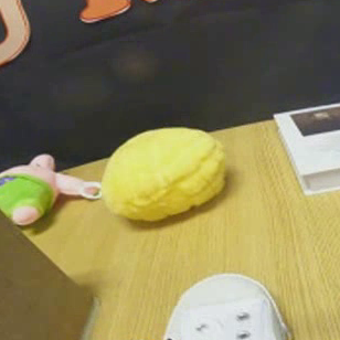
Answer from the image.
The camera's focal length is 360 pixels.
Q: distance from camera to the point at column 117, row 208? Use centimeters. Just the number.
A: 41.7
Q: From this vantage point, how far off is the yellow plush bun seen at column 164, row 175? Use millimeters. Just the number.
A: 390
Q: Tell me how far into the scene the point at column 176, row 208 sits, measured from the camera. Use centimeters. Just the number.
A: 40.8
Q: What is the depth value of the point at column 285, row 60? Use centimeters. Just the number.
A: 71.0
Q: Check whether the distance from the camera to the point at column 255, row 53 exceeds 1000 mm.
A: No.
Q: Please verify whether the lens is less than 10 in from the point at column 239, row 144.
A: No.
